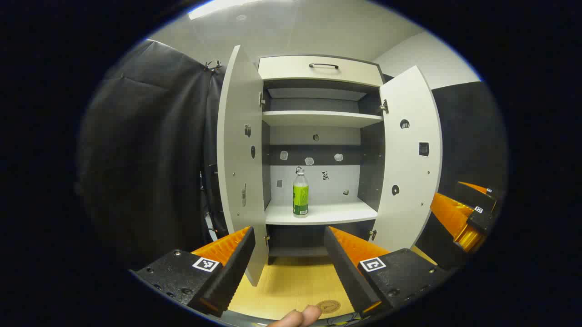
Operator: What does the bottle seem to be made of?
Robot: Clear plastic
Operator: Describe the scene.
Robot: A fisheye view shows a pale cabinet with both doors open and a green-labelled bottle standing on one of its shelves. Orange and black gripper jaws with square markers reach in from the bottom, and a person's fingertips show at the lower edge. Dark sheeting hangs on the left, and another orange and black gripper is partly visible on the right.
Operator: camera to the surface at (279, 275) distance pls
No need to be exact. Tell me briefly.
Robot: Roughly 49 cm from the viewpoint.
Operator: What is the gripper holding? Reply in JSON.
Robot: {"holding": null}
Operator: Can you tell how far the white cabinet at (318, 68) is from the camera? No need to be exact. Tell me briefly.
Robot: Somewhere near 41 cm.
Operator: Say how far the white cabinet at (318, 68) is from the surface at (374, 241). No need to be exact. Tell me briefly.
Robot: Around 80 cm, point to point.
